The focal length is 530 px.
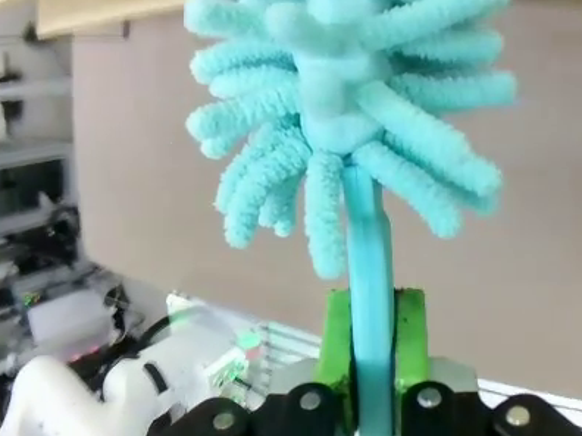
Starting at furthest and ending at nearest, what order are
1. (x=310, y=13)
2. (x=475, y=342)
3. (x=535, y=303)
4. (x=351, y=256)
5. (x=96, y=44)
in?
1. (x=96, y=44)
2. (x=475, y=342)
3. (x=535, y=303)
4. (x=351, y=256)
5. (x=310, y=13)

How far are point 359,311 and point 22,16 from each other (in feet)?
10.38

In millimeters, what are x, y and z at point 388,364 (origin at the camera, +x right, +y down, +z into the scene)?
(22, 34, 116)

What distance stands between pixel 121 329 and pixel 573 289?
238.0 cm

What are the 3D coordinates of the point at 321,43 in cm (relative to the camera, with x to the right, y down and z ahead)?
(0.5, -3.1, 9.1)

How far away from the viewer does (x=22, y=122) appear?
2.78m

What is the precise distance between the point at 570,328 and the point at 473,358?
0.395 feet

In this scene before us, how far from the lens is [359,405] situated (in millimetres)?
118

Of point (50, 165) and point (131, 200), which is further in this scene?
point (50, 165)

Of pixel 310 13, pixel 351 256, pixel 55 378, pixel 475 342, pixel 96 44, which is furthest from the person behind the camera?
pixel 96 44

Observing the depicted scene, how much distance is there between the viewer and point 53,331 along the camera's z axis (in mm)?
2279

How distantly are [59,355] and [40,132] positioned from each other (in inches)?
47.19

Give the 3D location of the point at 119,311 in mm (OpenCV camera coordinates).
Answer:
(-854, 464, 2511)

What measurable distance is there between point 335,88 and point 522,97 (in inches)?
17.40

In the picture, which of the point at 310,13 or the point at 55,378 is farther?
the point at 55,378

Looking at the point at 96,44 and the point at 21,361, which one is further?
the point at 21,361

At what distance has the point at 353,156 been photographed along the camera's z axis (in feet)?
0.33

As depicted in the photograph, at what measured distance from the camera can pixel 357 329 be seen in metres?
0.12

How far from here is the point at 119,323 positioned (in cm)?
251.6

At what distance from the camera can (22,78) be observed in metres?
2.70

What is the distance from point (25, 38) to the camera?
8.584 ft

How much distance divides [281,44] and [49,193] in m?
2.45

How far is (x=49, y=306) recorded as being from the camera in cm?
228.8
